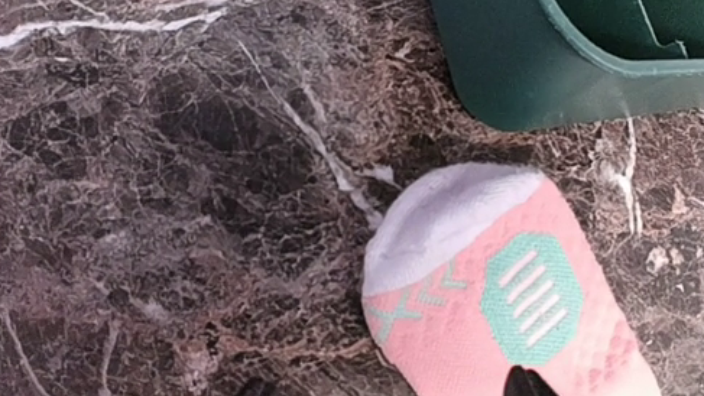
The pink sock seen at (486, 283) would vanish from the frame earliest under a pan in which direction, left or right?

Left

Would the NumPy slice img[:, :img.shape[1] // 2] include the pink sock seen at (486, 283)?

No

